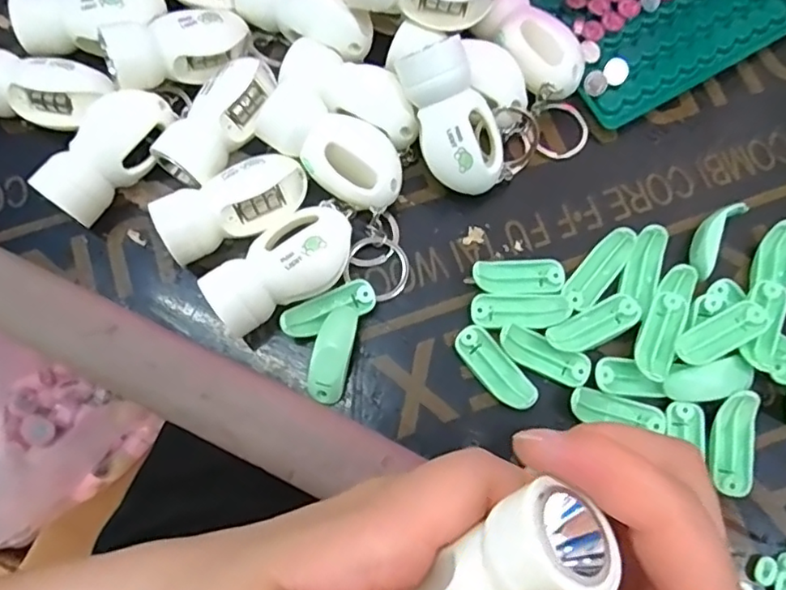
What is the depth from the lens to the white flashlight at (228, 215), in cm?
26.4
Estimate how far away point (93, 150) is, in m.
0.259
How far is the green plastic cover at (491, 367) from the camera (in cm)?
25.5
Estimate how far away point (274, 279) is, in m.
0.241
